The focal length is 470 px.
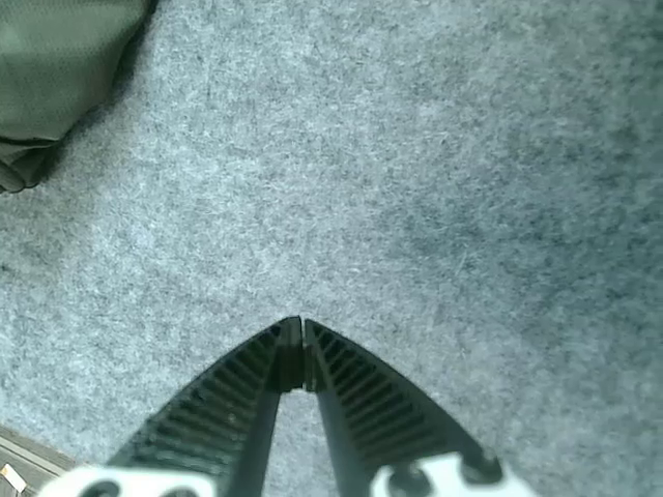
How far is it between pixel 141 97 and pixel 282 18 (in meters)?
0.06

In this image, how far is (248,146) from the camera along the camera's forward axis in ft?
0.56

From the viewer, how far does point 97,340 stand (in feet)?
0.66

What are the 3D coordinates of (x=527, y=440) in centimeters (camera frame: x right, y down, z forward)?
(6.9, 6.6, 16.3)

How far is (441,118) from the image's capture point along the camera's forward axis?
15.2 cm

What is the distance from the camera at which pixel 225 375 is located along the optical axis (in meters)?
0.10

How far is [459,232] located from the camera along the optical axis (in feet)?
0.52

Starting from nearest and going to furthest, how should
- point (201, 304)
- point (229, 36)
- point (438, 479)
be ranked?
point (438, 479)
point (229, 36)
point (201, 304)

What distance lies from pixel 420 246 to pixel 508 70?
2.42 inches

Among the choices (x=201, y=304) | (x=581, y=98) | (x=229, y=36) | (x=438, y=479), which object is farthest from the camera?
(x=201, y=304)

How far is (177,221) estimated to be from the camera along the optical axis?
183mm

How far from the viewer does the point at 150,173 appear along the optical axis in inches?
7.17

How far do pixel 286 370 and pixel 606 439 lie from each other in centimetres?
11.4

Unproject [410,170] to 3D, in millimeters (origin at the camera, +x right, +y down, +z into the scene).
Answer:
(27, -27, 157)

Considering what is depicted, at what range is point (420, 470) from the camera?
0.07 meters

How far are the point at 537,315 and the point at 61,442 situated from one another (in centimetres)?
21.3

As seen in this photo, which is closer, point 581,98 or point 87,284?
point 581,98

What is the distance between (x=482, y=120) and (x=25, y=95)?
0.15m

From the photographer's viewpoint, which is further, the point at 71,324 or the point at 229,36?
the point at 71,324

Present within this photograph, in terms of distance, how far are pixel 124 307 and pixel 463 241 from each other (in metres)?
0.14

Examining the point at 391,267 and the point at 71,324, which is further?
the point at 71,324

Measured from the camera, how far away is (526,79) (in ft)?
0.47

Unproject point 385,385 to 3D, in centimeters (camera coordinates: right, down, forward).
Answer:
(1.2, 3.0, 10.2)
